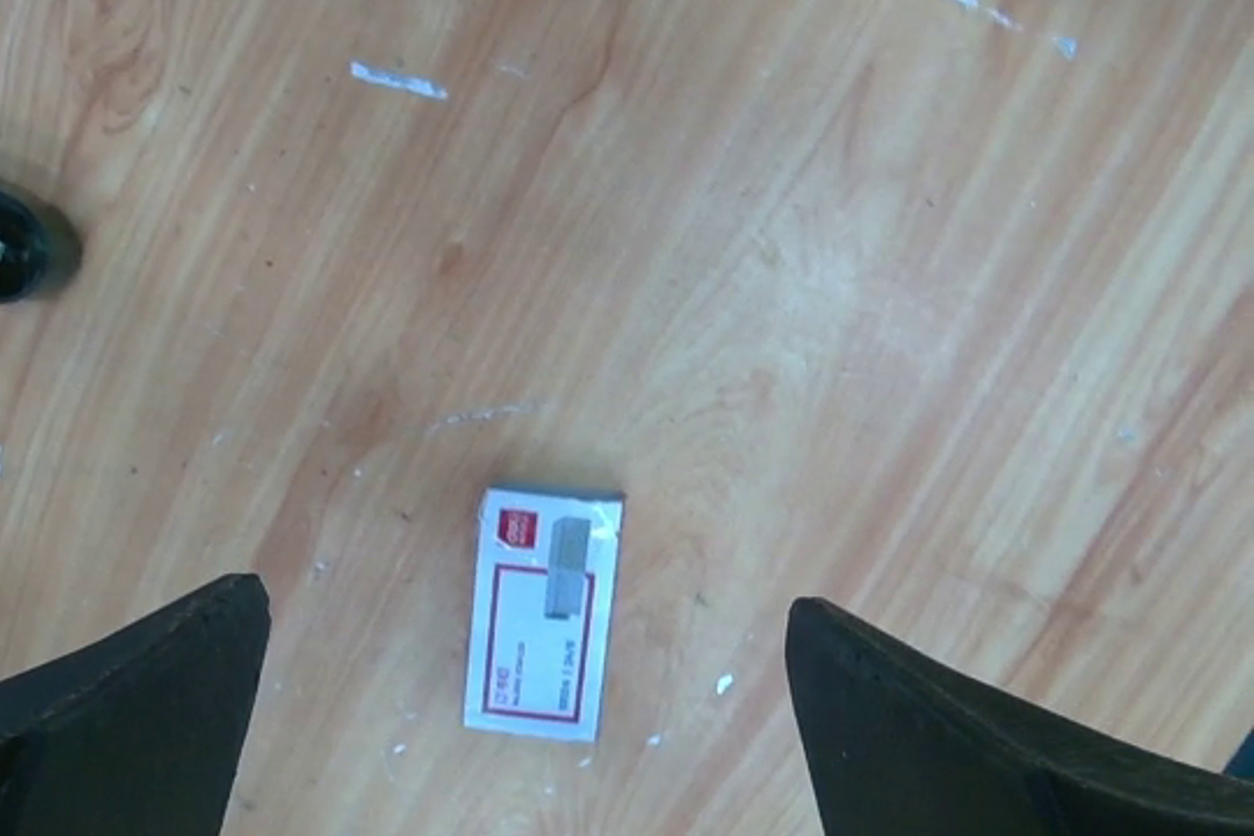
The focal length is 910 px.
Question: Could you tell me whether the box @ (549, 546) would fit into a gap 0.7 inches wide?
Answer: no

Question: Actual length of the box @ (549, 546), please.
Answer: 6.7 centimeters

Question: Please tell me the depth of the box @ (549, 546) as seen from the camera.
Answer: 23.9 centimeters

